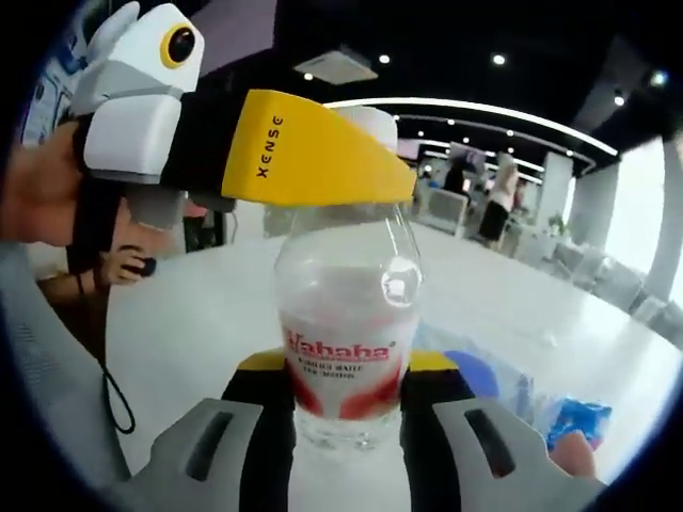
i need the depth for the point at [187, 280]

356 mm.

Determine whether the point at [261, 367] is positioned at a distance of less than 50 mm from the camera.

No.

whether the point at [387, 352] is farther from the viewer than the point at [504, 97]

No.

